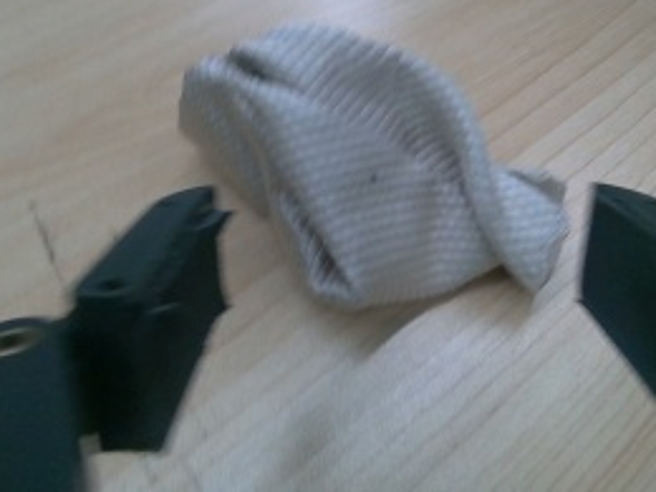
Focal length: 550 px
What's the actual width across the white quilted cloth, in centimeters? Roughly is fine. Return JSON. Answer: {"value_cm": 7}
How long is the white quilted cloth in reality, in centimeters? Roughly is fine. Return JSON. Answer: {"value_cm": 10}
Estimate the camera's range to the white quilted cloth. In centimeters, please. Roughly is fine. Return JSON. Answer: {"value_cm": 14}
